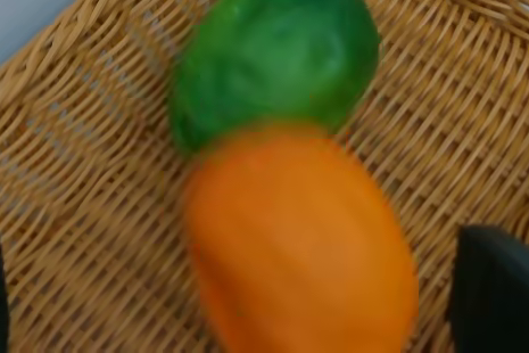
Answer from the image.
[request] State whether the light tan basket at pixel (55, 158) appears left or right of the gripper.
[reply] left
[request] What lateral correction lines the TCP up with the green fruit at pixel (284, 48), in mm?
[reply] right: 22 mm
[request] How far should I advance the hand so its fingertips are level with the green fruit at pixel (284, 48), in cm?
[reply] approx. 10.4 cm
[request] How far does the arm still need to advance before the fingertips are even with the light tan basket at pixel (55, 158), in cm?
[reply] approx. 12.1 cm
